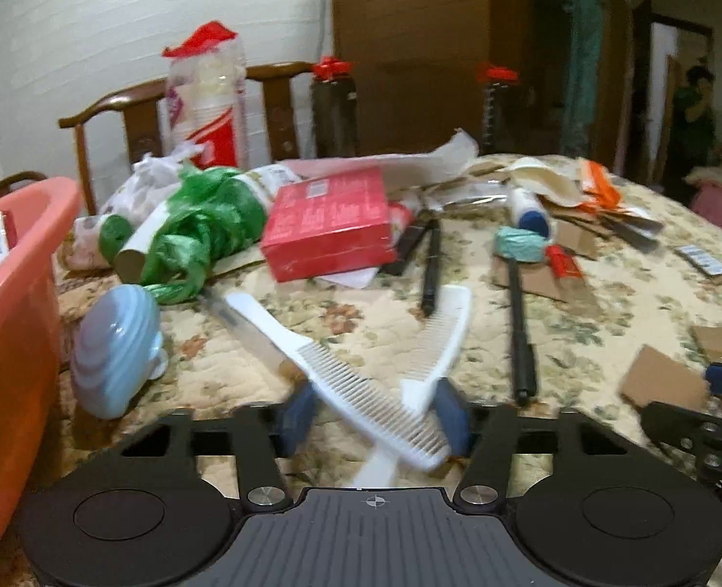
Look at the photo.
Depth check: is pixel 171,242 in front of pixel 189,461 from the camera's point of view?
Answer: no
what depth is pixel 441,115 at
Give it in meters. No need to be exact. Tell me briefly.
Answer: Its depth is about 0.94 metres.
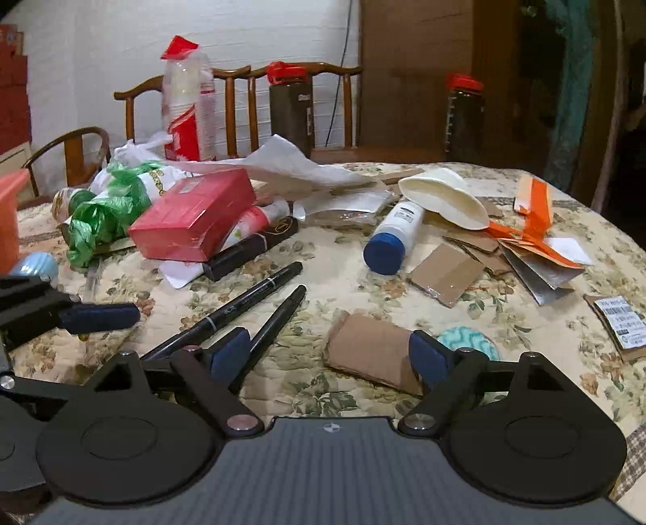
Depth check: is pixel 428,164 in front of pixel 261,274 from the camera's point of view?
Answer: no
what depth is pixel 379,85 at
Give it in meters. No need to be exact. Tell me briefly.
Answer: Its depth is about 1.14 metres.
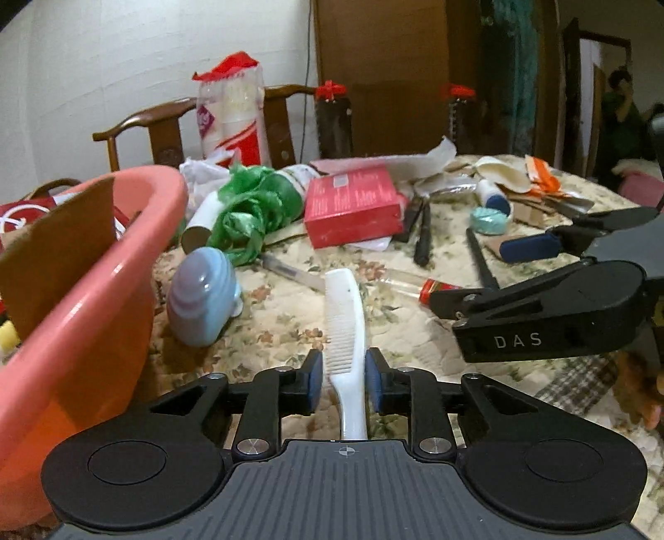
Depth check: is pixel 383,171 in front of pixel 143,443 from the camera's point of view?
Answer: no
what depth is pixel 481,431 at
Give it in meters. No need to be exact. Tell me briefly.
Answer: Its depth is about 0.07 metres.
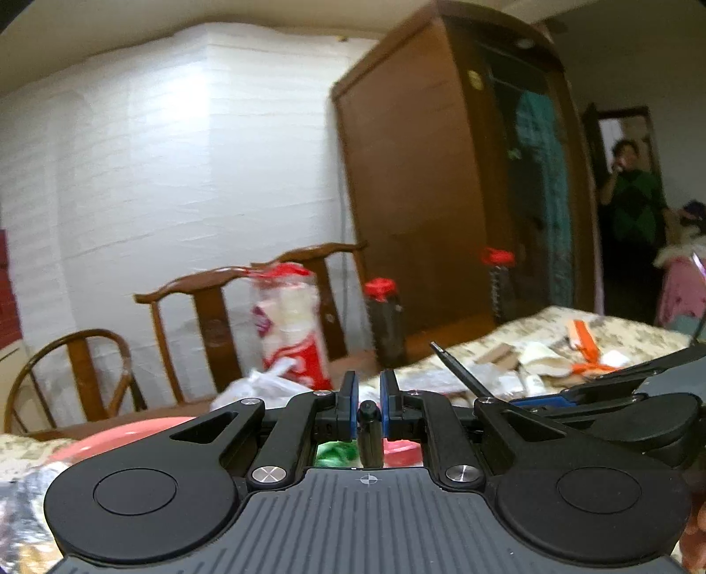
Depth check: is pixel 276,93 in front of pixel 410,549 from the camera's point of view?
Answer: no
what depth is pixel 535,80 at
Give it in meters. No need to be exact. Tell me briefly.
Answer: Its depth is about 1.08 metres.
